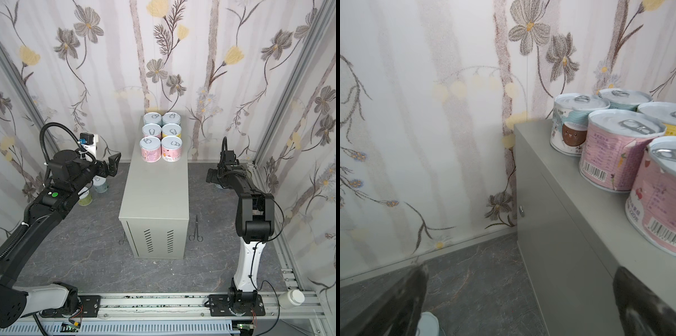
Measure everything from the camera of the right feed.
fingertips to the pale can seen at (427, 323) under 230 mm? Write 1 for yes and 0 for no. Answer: 0
